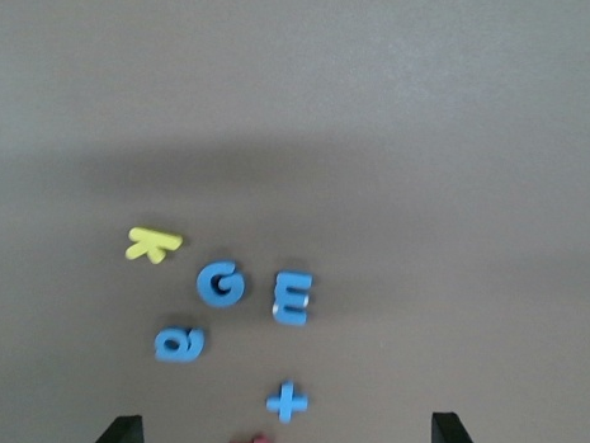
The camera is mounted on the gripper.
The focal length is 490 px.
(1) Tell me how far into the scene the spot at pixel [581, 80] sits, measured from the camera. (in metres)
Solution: Approximately 0.300 metres.
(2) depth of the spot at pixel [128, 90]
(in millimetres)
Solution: 319 millimetres.
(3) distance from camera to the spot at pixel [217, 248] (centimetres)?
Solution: Looks like 33.8 centimetres.
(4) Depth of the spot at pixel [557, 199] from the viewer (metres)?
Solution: 0.317 metres from the camera.
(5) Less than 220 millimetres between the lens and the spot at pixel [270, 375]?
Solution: nope
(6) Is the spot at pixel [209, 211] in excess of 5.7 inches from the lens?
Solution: yep
